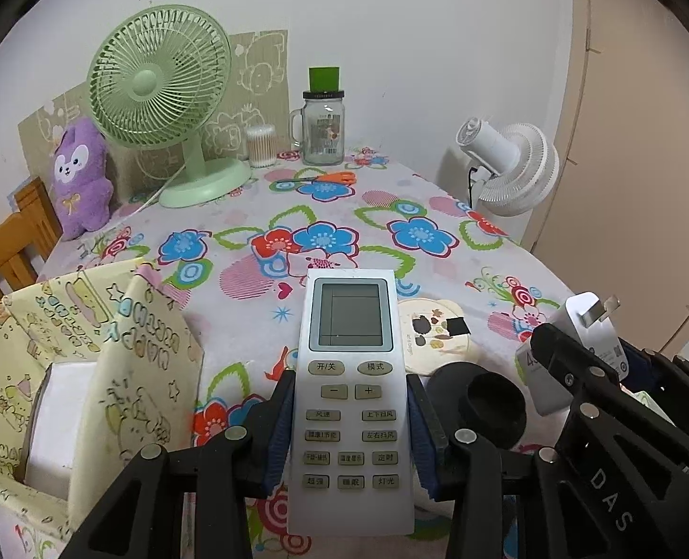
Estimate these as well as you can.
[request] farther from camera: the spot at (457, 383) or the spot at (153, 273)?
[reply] the spot at (457, 383)
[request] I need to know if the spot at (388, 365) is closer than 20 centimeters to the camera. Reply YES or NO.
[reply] YES
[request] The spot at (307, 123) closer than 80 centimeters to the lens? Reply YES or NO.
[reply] YES
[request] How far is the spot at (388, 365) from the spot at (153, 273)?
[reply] 13.4 centimeters
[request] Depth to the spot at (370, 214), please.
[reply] 36.1 centimeters
